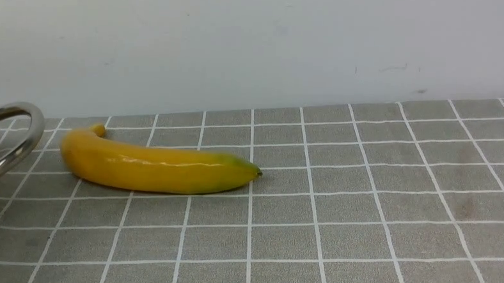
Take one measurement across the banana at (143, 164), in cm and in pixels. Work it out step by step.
True span ≈ 16.1 cm
Endpoints: (60, 145), (239, 186)
Span in the image = √((239 - 60)² + (186 - 145)²) = 184 px
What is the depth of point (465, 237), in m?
0.39
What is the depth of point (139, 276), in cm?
37.8
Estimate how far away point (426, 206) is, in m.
0.43
